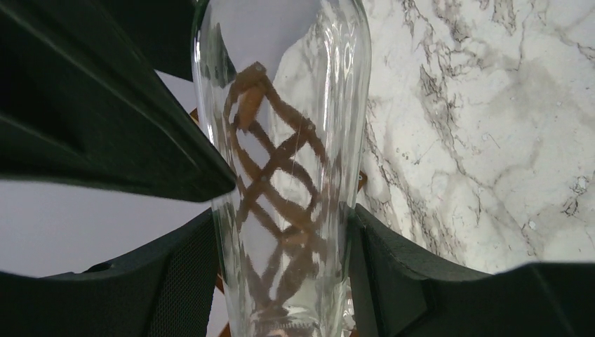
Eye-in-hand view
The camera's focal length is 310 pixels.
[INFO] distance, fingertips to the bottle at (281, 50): 8.7 centimeters
